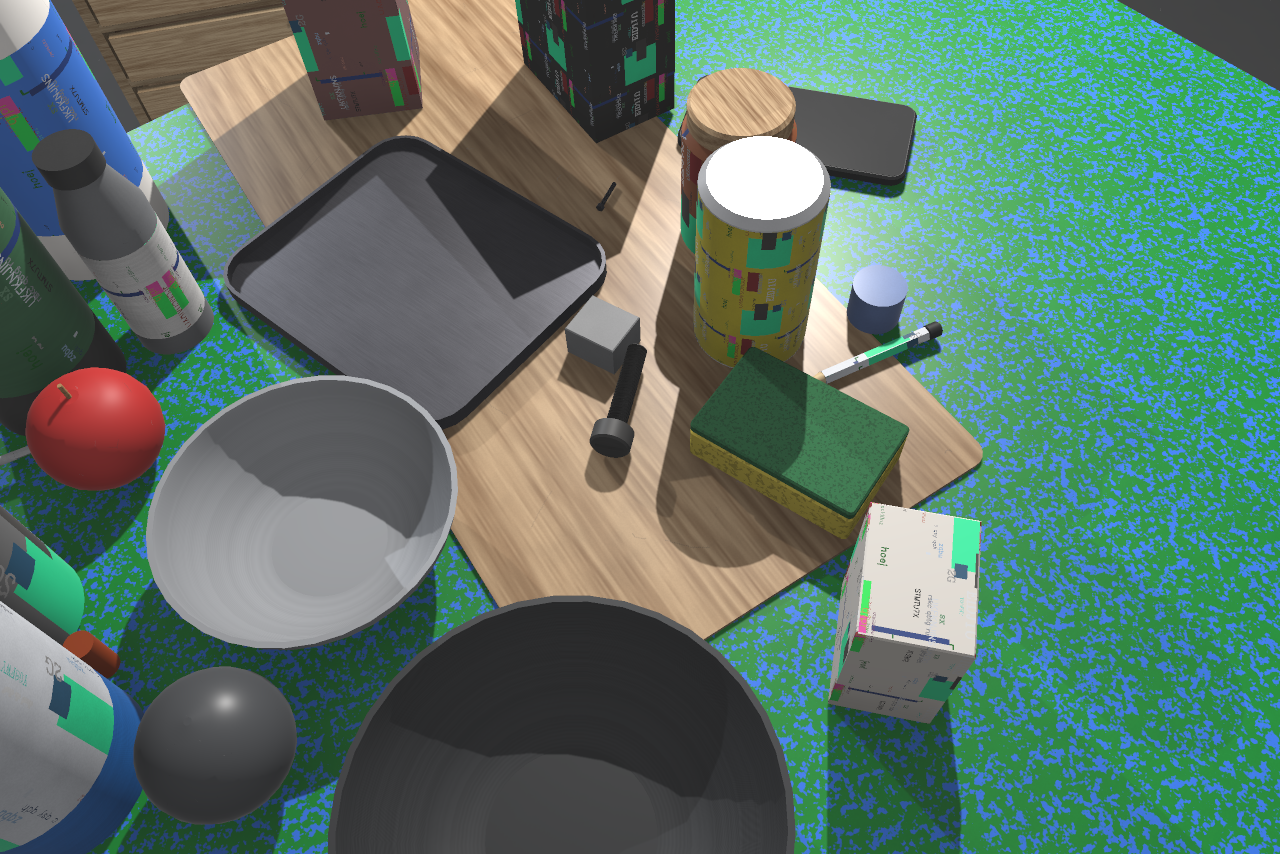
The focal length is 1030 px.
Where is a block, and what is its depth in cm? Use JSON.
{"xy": [602, 334], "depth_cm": 58.3}
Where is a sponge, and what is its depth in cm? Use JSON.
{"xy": [798, 441], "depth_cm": 53.3}
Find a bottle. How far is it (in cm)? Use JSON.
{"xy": [123, 244], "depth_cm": 54.1}
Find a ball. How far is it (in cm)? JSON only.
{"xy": [215, 745], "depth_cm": 42.5}
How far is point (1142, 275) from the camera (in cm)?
62.9
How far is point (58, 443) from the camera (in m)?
0.519
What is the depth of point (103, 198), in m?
0.524
